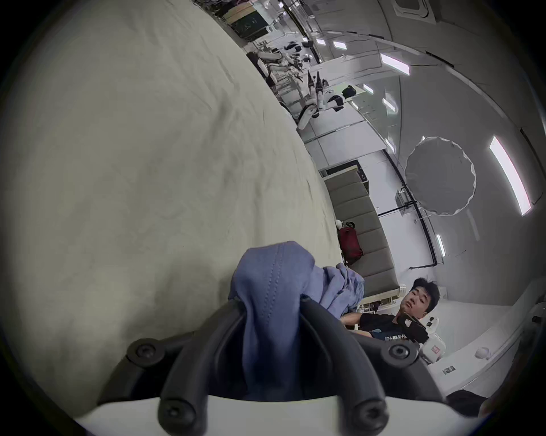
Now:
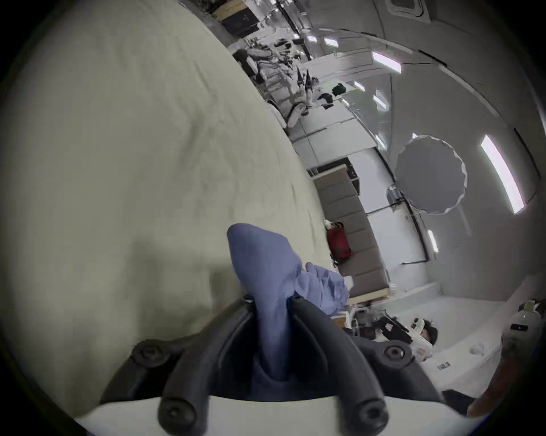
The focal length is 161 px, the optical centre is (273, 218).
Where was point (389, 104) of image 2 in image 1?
[398, 106]
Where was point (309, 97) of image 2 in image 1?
[319, 99]
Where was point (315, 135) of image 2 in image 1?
[325, 137]
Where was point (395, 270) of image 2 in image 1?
[402, 274]
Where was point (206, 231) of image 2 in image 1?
[239, 204]
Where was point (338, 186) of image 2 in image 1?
[349, 186]
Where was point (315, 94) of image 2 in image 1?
[326, 96]
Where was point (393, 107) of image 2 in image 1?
[402, 110]
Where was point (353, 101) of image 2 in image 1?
[363, 104]
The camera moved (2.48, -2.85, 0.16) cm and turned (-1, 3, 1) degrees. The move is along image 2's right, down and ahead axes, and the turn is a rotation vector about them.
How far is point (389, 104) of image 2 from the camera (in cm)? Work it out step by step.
In image 1: (398, 106)
Lens distortion: too large to triangulate
Depth ≈ 483.4 cm
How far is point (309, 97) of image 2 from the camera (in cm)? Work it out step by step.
In image 1: (319, 99)
Lens distortion: too large to triangulate
Depth ≈ 189.6 cm
